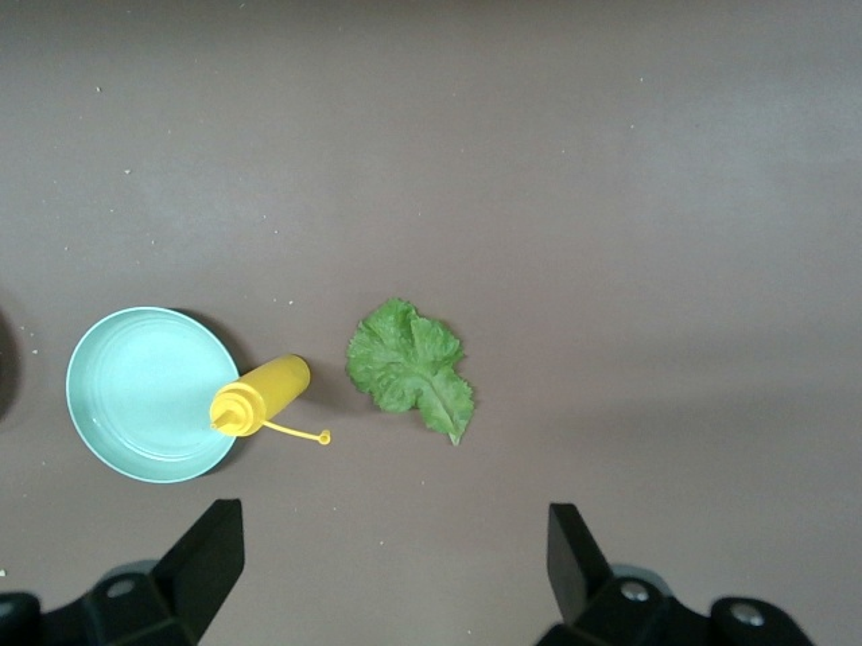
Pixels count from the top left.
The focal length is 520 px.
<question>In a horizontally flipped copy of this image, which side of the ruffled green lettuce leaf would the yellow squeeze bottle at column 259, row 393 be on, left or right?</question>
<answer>Right.</answer>
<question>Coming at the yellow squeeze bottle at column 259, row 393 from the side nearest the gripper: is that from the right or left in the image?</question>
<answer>Right.</answer>
